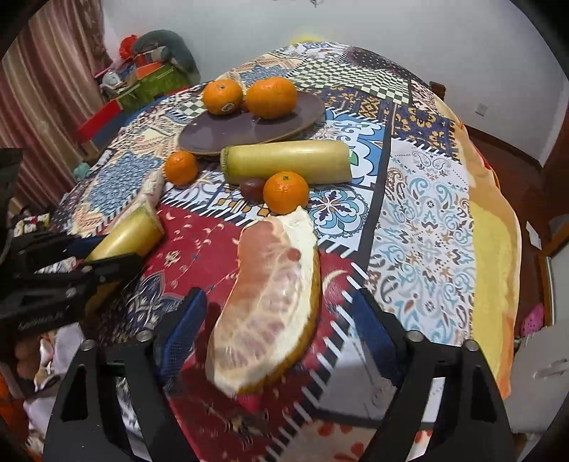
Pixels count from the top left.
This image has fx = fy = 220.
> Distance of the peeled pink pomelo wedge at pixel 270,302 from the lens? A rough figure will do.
roughly 4in
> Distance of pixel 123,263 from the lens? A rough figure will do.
roughly 5in
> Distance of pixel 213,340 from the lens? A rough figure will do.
roughly 4in
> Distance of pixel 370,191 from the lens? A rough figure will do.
roughly 7in
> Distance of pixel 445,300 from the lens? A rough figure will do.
roughly 5in
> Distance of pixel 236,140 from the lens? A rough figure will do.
roughly 9in
